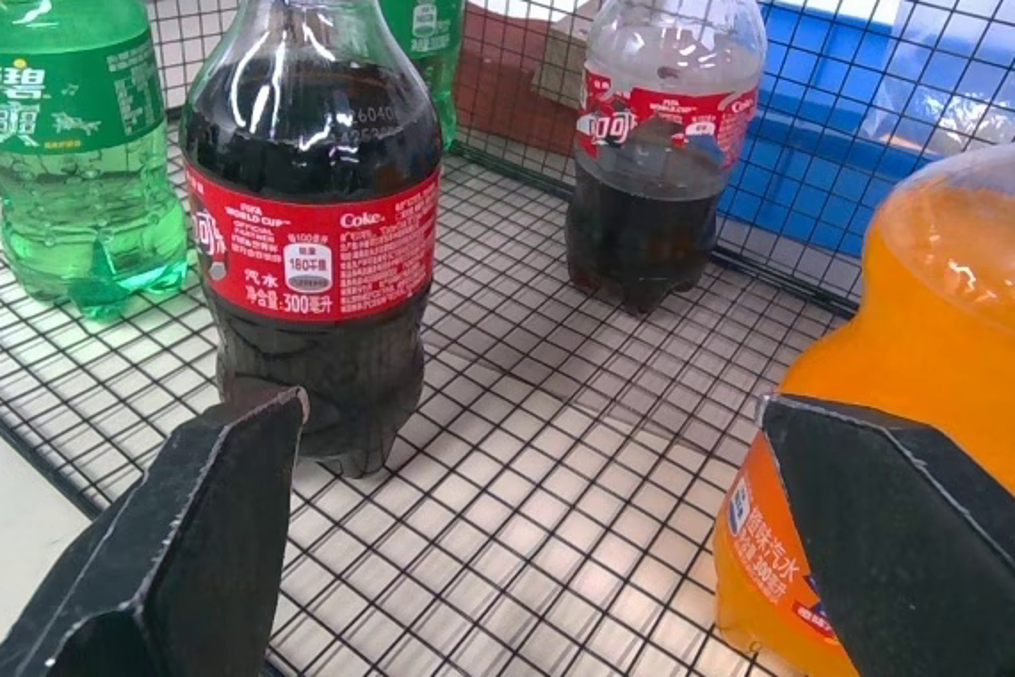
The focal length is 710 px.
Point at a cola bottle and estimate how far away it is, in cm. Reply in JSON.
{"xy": [307, 129], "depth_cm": 16.9}
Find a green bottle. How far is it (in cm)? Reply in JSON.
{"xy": [34, 18], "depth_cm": 22.0}
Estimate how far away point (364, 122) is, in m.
0.172
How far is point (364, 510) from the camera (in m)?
0.224
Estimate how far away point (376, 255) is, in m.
0.188
